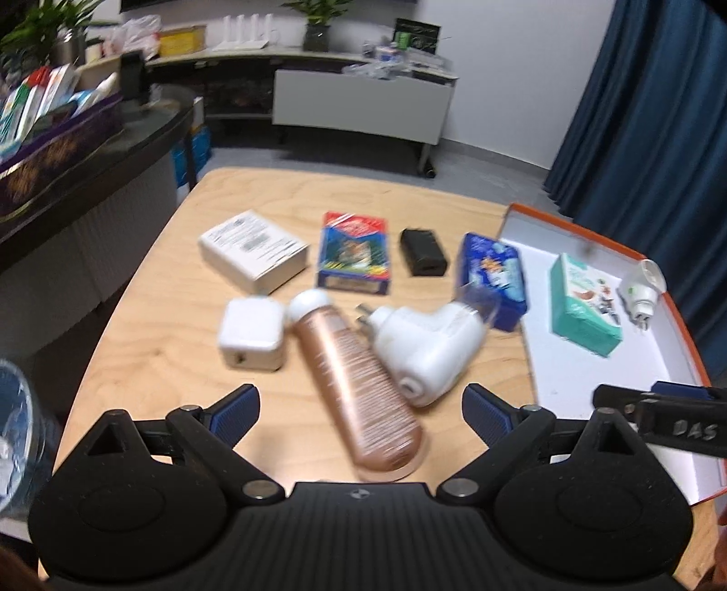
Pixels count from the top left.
1. Which has the lower depth value, the dark counter at column 144, row 140 or the small white charger at column 252, row 332?
(A) the small white charger
(B) the dark counter
(A)
2. How much distance separates the camera from the wooden table at column 149, row 346?
(A) 0.13 m
(B) 0.21 m
(C) 0.32 m
(B)
3. How far away from the viewer does the white carton at column 254, row 248 sit?
(A) 0.25 m
(B) 0.06 m
(C) 0.13 m
(A)
4. how far behind the surface at column 200, row 391, depth-wise, is the blue plastic case at column 494, row 277?
(A) 0.04 m
(B) 0.07 m
(B)
5. Which has the lower depth value, the rose-gold tube at column 358, row 386 or the card box at column 355, row 255?
(A) the card box
(B) the rose-gold tube
(B)
6. the depth at the black adapter at column 422, row 251?
(A) 0.08 m
(B) 0.13 m
(C) 0.19 m
(D) 0.29 m
(D)
7. What distance separates the surface at column 408, row 28 from the camera?
(A) 4.73 m
(B) 2.22 m
(C) 1.04 m
(C)
